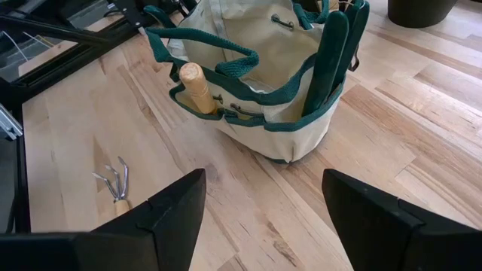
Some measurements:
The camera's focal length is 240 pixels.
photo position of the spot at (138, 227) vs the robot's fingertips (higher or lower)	lower
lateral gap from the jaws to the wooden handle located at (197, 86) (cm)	5 to the left
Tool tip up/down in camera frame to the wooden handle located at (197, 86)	up
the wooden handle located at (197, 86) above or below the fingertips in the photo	above
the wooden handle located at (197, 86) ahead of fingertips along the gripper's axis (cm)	11
